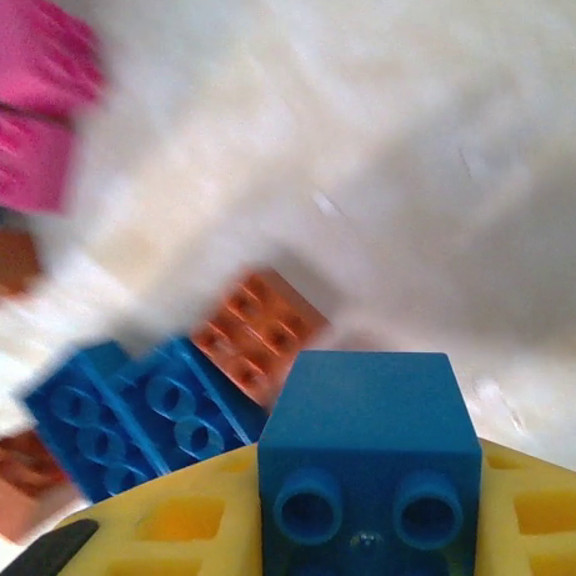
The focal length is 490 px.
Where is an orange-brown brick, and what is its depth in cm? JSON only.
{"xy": [265, 322], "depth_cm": 15.2}
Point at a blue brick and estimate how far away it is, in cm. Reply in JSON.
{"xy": [370, 456], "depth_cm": 6.8}
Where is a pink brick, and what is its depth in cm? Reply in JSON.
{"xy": [11, 156], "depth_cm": 16.4}
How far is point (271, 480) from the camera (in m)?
0.071
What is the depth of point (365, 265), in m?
0.167
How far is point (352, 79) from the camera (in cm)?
16.4
